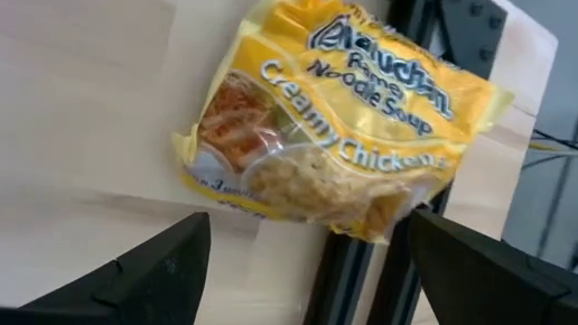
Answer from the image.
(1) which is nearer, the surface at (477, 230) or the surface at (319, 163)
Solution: the surface at (319, 163)
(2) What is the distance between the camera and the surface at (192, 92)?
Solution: 17.3cm
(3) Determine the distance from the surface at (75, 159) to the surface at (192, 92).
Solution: 5.9cm
